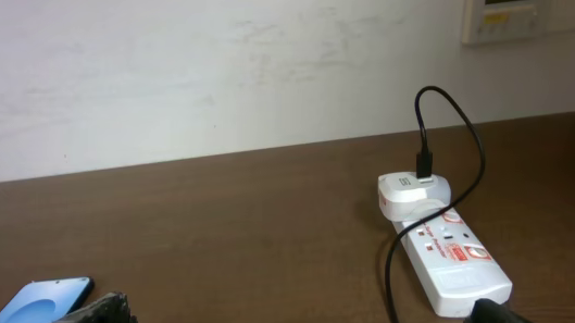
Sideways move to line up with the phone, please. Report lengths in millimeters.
left 246
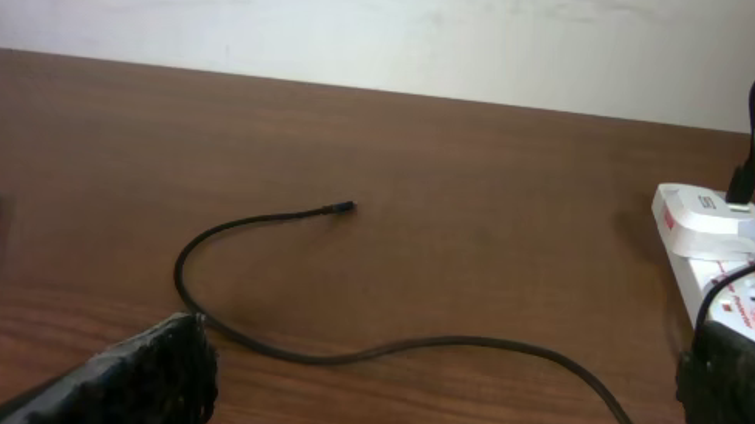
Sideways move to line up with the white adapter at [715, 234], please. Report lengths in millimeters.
right 175
